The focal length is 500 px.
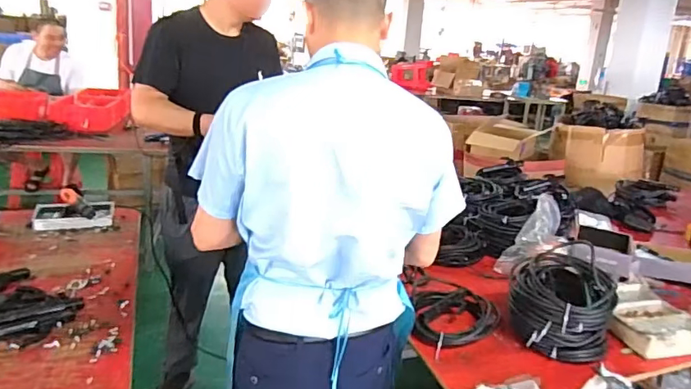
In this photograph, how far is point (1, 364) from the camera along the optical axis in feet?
3.454

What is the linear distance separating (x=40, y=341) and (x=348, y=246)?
2.332 feet

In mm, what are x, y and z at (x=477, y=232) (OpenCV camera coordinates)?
(455, 126, 1708)

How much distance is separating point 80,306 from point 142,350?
1087 millimetres

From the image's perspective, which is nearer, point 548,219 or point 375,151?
point 375,151

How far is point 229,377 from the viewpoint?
109.6 centimetres

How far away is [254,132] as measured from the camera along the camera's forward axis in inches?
32.61

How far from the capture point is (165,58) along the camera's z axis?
1.506 metres

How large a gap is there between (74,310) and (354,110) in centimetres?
84.0

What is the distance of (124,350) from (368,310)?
21.14 inches

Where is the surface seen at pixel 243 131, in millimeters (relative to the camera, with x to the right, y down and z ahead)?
(-168, -106, 834)

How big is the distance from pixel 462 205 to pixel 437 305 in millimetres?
361

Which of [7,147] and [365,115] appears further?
[7,147]

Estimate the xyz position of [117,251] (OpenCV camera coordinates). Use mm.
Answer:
(-661, 162, 1514)

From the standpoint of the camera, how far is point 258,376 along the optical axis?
3.262ft

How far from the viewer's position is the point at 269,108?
81.8 centimetres

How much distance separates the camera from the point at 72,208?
5.508 ft

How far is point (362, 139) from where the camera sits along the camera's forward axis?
0.821 meters

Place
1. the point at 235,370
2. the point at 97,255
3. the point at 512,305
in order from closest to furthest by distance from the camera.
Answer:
1. the point at 235,370
2. the point at 512,305
3. the point at 97,255

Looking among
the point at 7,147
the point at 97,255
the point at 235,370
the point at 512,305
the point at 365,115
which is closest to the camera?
the point at 365,115

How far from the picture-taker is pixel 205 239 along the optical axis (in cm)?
97.8

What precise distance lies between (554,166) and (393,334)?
183.2 cm

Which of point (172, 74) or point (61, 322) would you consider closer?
point (61, 322)
